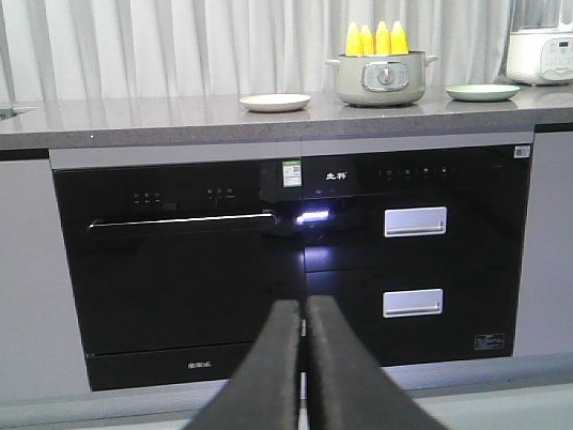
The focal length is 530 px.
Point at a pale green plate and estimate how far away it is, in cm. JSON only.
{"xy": [482, 92], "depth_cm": 142.0}
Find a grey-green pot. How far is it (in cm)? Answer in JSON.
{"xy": [382, 80], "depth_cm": 135.3}
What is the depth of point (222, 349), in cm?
144.0
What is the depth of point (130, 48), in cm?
179.4
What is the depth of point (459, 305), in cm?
147.3
